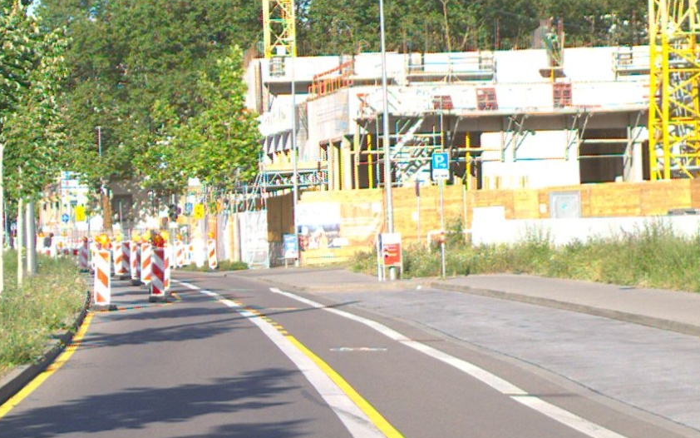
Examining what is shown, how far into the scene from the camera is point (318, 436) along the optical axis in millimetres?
20743

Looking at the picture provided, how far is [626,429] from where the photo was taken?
71.2 ft

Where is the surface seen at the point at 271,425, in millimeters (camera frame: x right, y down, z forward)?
(-615, 1599, 22238)

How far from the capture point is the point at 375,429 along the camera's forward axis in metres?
21.6

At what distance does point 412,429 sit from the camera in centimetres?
2155

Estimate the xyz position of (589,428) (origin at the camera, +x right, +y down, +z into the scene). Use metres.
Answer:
(1.84, 1.60, 21.89)

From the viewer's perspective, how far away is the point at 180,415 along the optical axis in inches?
918

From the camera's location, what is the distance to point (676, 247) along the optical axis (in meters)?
58.1

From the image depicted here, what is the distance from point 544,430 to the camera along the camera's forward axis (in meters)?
21.6

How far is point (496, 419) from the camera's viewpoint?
75.7 feet

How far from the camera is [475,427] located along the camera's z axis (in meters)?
21.9
